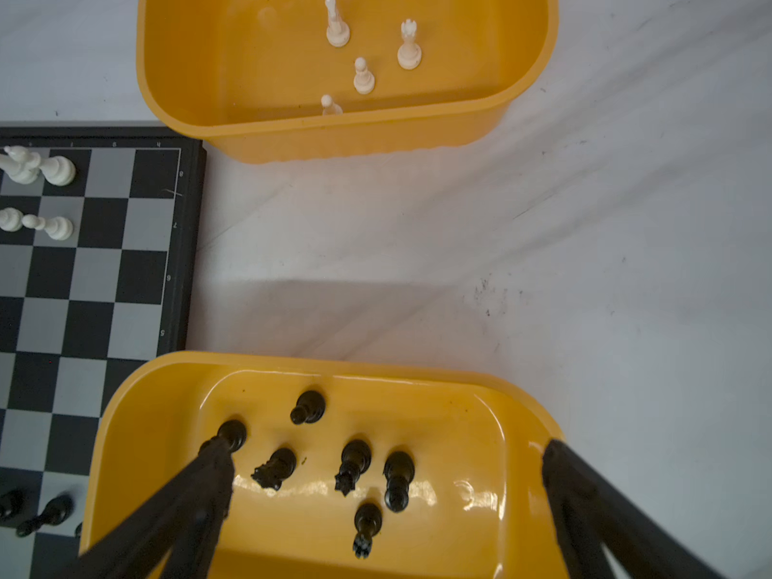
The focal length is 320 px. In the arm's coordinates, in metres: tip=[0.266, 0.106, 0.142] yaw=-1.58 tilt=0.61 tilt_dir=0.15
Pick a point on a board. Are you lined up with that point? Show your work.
Board: at (54, 316)
Spot straight below the gripper: (401, 381)
Offset right in the picture ≈ -0.245 m
Offset up in the picture ≈ 0.040 m
Picture right, in the arm's axes = (cos(yaw), sin(yaw)) = (cos(-1.58), sin(-1.58)) = (-0.009, -1.000)
Picture up, in the arm's axes = (-sin(yaw), cos(yaw)) = (1.000, -0.009)
Move = offset right × picture right + offset up × picture up = -0.245 × (-0.009, -1.000) + 0.040 × (1.000, -0.009) = (0.042, 0.245) m
Goal = tip + move = (0.266, 0.106) + (0.042, 0.245) = (0.308, 0.351) m
Distance to move = √(0.042² + 0.245²) = 0.249 m
Lined up (within 0.02 m)? 0.249 ≥ 0.02, so no
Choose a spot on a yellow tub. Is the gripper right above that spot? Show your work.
Yellow tub: at (240, 65)
Spot straight below the gripper: (401, 381)
Offset right in the picture ≈ -0.124 m
Offset up in the picture ≈ 0.226 m
Picture right, in the arm's axes = (cos(yaw), sin(yaw)) = (cos(-1.58), sin(-1.58)) = (-0.009, -1.000)
Picture up, in the arm's axes = (-sin(yaw), cos(yaw)) = (1.000, -0.009)
Move = offset right × picture right + offset up × picture up = -0.124 × (-0.009, -1.000) + 0.226 × (1.000, -0.009) = (0.227, 0.122) m
Goal = tip + move = (0.266, 0.106) + (0.227, 0.122) = (0.493, 0.228) m
Distance to move = √(0.227² + 0.122²) = 0.258 m
Lined up (within 0.02 m)? 0.258 ≥ 0.02, so no
